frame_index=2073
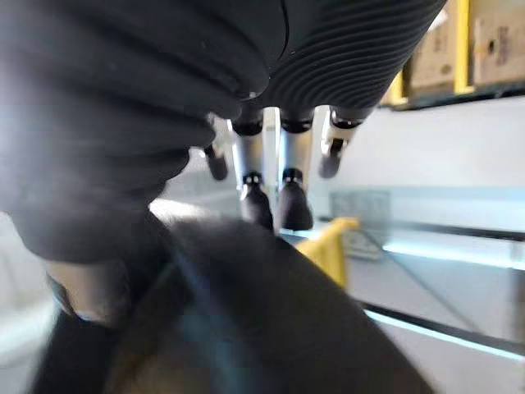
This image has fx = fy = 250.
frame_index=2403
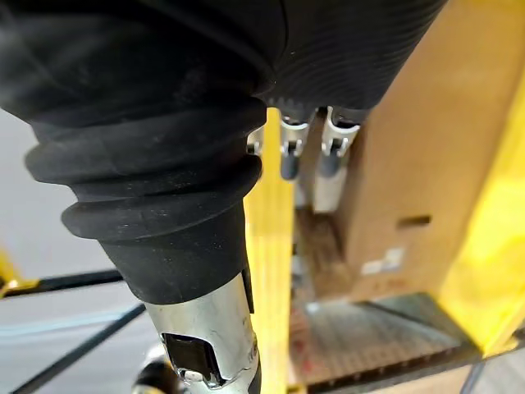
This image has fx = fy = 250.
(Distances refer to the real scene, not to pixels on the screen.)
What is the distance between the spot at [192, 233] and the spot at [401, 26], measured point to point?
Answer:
7.8 centimeters
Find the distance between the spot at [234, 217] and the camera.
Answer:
7.8 centimeters
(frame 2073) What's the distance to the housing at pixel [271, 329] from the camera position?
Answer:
6.9 centimeters
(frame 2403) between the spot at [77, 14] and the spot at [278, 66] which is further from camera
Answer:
The spot at [278, 66]
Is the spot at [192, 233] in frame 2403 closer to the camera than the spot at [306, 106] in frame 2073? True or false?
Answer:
True
